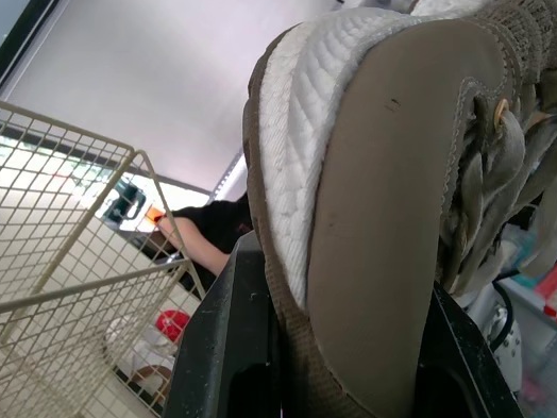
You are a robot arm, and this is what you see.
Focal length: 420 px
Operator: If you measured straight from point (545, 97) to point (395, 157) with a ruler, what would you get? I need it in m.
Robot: around 0.087 m
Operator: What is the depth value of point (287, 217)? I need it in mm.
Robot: around 64 mm
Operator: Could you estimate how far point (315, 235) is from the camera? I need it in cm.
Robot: around 6.2 cm
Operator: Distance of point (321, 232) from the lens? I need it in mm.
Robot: around 61 mm
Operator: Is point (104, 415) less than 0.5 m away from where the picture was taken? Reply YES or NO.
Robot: YES
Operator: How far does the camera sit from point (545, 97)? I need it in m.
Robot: around 0.120 m
